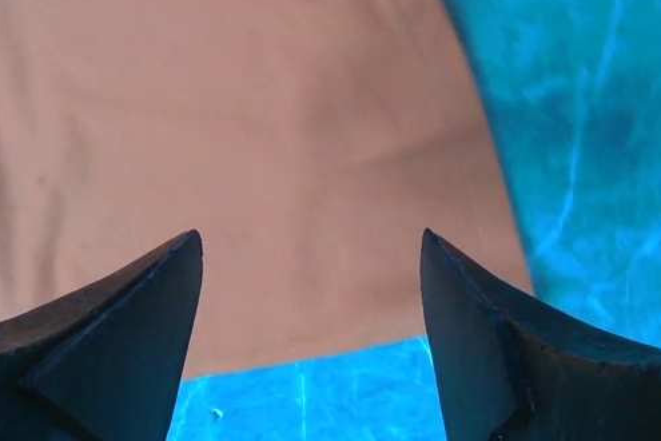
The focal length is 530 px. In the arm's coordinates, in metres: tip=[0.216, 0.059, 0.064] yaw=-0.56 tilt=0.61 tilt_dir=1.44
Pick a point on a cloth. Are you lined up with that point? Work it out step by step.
Cloth: at (143, 54)
Going straight down, the gripper lands at: (357, 183)
Offset right in the image ~ -0.088 m
Offset up in the image ~ 0.046 m
Image right, in the arm's axes = (cos(yaw), sin(yaw)) = (cos(-0.56), sin(-0.56)) = (0.847, -0.531)
Image up, in the arm's axes = (-sin(yaw), cos(yaw)) = (0.531, 0.847)
Move = offset right * image right + offset up * image up = -0.088 * (0.847, -0.531) + 0.046 * (0.531, 0.847) = (-0.050, 0.086) m
Target = tip + move = (0.216, 0.059) + (-0.050, 0.086) = (0.166, 0.145) m
Distance to move = sqrt((-0.050)**2 + 0.086**2) = 0.099 m
Lined up (within 0.02 m)? 0.099 >= 0.02, so no
